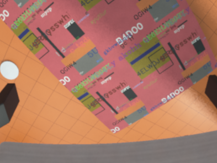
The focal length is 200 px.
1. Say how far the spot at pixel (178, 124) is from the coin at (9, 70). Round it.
about 21 centimeters
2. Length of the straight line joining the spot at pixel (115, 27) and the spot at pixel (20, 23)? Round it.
about 8 centimeters
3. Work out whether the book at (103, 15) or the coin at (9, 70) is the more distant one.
the coin
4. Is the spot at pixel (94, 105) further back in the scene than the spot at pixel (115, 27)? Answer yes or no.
yes
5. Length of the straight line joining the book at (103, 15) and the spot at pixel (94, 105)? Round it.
about 9 centimeters
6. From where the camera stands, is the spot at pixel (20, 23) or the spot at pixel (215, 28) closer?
the spot at pixel (20, 23)
